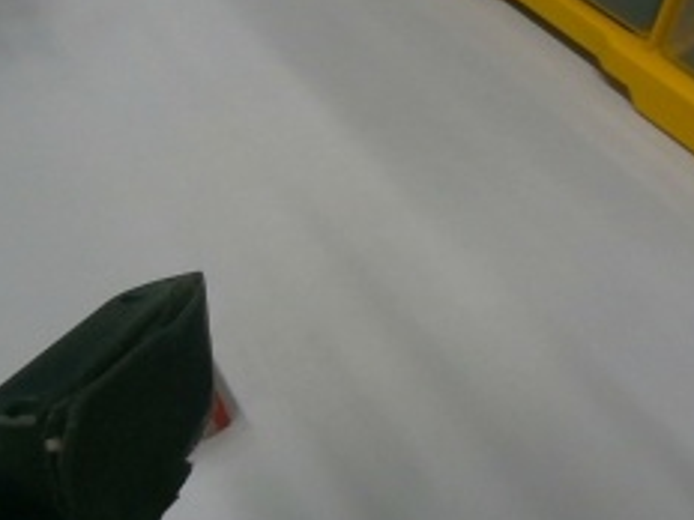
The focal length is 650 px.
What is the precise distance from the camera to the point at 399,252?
259 mm

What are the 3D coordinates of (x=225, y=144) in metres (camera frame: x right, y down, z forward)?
(-0.052, -0.051, 0.297)

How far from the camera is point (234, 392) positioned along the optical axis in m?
0.225

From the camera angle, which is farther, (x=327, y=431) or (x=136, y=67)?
(x=136, y=67)

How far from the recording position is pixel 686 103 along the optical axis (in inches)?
11.00

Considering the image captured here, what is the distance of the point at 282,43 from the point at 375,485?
23.2 centimetres

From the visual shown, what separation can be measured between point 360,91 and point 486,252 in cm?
11.1

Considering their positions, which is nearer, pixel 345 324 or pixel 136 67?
pixel 345 324

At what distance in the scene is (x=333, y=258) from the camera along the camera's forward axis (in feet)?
0.844

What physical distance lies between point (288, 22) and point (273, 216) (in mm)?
135

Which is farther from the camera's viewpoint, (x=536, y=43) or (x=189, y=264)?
(x=536, y=43)

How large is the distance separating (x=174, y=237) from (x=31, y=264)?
0.172 ft

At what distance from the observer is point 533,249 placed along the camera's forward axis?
0.257 metres

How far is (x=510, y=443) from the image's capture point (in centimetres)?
20.9

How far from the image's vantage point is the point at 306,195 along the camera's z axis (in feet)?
0.911

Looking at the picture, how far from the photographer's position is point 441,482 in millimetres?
202

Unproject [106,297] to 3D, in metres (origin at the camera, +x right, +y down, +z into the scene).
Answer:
(-0.087, 0.014, 0.250)

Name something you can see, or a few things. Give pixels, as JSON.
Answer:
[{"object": "block", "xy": [225, 413]}]
